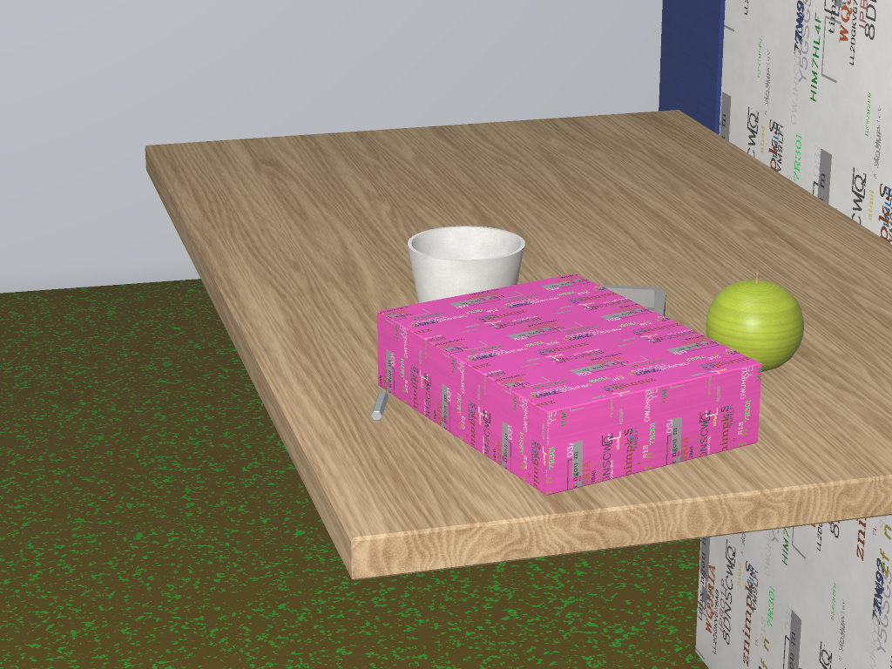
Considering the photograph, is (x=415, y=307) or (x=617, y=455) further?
(x=415, y=307)

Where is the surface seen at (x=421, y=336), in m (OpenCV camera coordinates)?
(-0.018, 0.002, 1.461)

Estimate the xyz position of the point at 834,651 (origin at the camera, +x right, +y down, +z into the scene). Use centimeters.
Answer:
(41.6, 33.9, 220.0)

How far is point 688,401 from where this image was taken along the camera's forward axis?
138.6 cm

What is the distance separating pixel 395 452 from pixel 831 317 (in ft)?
1.466

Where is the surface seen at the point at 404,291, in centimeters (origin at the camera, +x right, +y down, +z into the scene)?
(-3.5, -3.6, 174.0)

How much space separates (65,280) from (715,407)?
2732 millimetres

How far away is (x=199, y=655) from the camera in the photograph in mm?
2604

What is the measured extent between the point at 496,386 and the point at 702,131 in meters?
0.943

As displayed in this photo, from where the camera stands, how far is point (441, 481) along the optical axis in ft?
4.493

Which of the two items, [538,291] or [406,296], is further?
[406,296]

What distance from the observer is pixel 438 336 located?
146.0 cm

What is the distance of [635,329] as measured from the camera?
147.3cm

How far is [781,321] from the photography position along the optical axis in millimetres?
1524

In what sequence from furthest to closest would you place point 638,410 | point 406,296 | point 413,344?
1. point 406,296
2. point 413,344
3. point 638,410

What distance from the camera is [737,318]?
1526 mm

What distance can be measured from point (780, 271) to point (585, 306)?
1.082ft

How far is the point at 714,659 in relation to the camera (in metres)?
2.550

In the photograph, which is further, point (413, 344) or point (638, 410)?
point (413, 344)

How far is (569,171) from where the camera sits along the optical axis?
6.888 feet

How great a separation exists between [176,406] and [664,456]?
2.096m

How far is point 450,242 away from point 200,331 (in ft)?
7.054

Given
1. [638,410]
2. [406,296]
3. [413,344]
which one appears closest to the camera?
[638,410]
